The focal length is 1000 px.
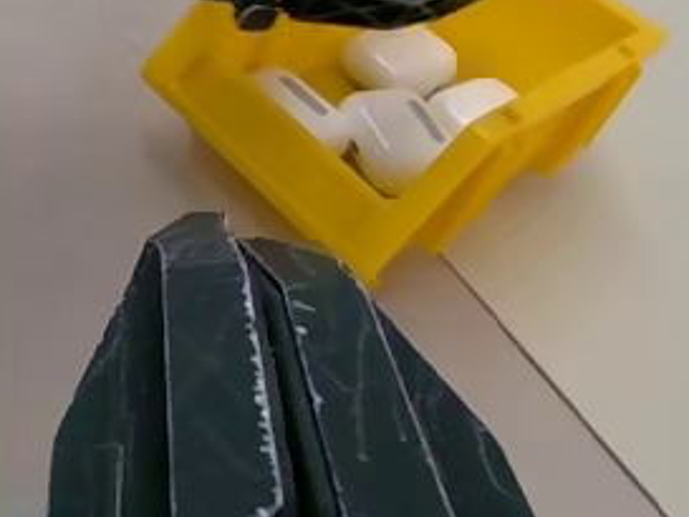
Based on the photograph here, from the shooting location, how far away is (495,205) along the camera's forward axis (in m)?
0.432

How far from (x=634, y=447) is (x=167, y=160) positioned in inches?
7.71

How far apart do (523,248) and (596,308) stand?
1.42 inches

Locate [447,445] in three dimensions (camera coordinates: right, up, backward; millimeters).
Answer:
(7, -12, -69)

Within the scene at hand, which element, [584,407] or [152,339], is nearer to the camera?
[152,339]

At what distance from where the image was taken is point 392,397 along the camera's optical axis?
0.232 feet

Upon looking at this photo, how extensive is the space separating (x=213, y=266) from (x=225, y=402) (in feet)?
0.050

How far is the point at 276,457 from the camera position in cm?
6.3

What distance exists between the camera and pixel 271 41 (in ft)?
1.305

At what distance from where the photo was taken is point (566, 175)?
1.526 feet

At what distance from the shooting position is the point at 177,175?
0.377 m

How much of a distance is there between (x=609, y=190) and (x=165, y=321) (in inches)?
16.58

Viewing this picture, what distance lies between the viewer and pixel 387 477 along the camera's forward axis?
0.214 feet

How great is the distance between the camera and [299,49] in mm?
418

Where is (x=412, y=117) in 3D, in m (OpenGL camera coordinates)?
(0.026, 0.057, -0.409)

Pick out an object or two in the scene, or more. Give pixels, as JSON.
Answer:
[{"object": "bin", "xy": [521, 79]}]

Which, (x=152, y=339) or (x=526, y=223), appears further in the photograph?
(x=526, y=223)

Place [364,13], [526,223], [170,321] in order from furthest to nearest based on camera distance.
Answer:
[526,223] → [364,13] → [170,321]
